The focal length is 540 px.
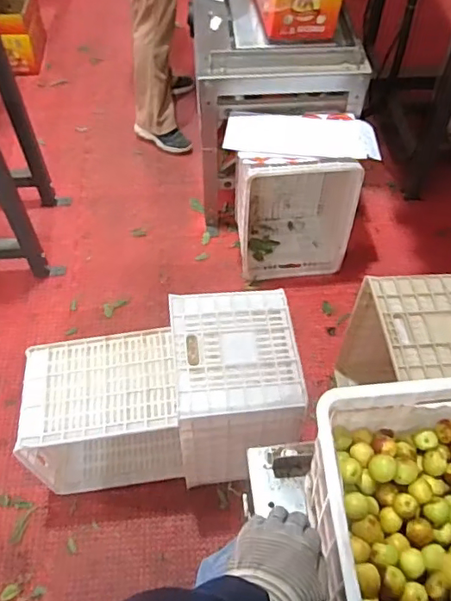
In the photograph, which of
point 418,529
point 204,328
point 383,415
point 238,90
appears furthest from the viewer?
point 238,90

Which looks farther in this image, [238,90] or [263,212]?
[263,212]

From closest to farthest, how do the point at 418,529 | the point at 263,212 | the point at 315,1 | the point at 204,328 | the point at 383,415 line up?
the point at 418,529 < the point at 383,415 < the point at 204,328 < the point at 315,1 < the point at 263,212

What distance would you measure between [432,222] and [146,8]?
1333mm

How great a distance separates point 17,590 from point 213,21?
74.58 inches

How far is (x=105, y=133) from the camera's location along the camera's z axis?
245.2cm

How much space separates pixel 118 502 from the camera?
1.501 metres

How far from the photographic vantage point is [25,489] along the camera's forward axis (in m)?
1.503

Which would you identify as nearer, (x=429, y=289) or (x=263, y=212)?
(x=429, y=289)

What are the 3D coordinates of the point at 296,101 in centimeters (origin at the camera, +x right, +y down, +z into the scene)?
(23.5, -64.0, 181.3)

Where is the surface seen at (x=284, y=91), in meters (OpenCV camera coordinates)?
(0.193, -0.662, 1.791)

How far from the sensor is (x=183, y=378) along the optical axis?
1.179 meters

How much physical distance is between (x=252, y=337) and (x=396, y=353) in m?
0.330

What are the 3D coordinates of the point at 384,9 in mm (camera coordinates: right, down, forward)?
(718, -1292, 2519)

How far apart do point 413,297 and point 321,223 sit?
805 mm

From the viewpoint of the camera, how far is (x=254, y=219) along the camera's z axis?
2.056 meters

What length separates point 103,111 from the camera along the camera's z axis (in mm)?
2505

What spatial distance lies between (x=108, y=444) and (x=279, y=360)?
2.117 ft

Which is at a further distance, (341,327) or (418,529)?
(341,327)

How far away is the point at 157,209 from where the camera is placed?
2.183 metres

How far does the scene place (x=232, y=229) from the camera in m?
2.090

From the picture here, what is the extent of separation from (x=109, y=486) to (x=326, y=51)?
1.424m

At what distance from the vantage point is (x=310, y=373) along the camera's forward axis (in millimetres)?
1776
